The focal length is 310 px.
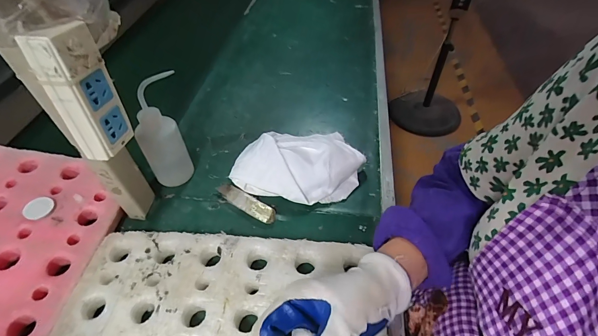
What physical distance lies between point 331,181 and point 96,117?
322mm

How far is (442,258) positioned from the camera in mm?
302

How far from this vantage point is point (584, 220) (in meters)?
0.20

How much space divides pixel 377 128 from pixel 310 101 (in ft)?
0.51

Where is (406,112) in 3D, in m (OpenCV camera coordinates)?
(0.633, -0.329, 1.821)

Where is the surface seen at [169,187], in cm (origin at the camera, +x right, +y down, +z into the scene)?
(-21.7, 3.2, 51.7)

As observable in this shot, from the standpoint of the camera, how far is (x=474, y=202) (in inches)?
13.24

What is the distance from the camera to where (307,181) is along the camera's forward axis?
0.49 meters

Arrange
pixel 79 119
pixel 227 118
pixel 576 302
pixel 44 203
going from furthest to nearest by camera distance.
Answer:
pixel 227 118, pixel 44 203, pixel 79 119, pixel 576 302

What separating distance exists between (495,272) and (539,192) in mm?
74

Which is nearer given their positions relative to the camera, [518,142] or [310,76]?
[518,142]

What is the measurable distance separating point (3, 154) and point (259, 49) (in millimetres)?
584

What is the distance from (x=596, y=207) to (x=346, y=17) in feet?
3.40

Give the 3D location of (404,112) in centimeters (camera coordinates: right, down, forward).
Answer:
(62.2, -32.5, 181.6)

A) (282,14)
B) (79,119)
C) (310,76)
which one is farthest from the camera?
(282,14)

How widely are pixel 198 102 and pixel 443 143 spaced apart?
59.37 inches

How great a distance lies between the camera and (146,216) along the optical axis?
47.5 centimetres

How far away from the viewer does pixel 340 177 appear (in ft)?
1.64

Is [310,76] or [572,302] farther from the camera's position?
[310,76]

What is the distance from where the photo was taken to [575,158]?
0.22 metres

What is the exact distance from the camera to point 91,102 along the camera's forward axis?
1.012 feet

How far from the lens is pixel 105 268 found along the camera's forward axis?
15.47 inches
